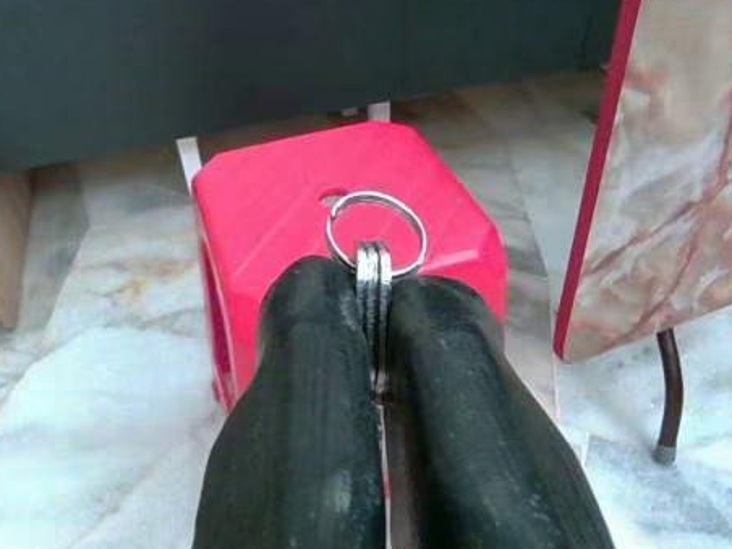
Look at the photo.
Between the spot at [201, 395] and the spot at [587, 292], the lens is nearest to the spot at [587, 292].
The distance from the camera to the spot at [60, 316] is 115.3 centimeters.
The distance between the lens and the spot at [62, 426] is 98.3 centimeters.
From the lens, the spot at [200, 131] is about 117.3 centimeters away.
